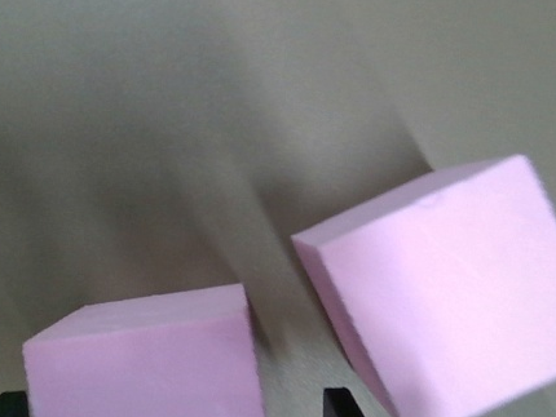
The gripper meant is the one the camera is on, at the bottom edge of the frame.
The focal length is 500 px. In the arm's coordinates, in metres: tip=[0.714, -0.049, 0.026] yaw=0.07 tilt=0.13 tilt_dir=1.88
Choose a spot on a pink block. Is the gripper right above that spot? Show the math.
Pink block: at (150, 415)
Where the gripper would land: (178, 398)
Gap right in the image ≈ -0.006 m
Gap up in the image ≈ 0.004 m
Image right, in the arm's axes = (cos(yaw), sin(yaw)) = (cos(0.07), sin(0.07)) = (0.998, 0.070)
Image up, in the arm's axes = (-sin(yaw), cos(yaw)) = (-0.070, 0.998)
Move = gap right × image right + gap up × image up = -0.006 × (0.998, 0.070) + 0.004 × (-0.070, 0.998) = (-0.006, 0.004) m
Goal = tip + move = (0.714, -0.049) + (-0.006, 0.004) = (0.708, -0.045) m
Distance to move = √((-0.006)² + 0.004²) = 0.007 m
Lined up (within 0.02 m)? 0.007 < 0.02, so yes
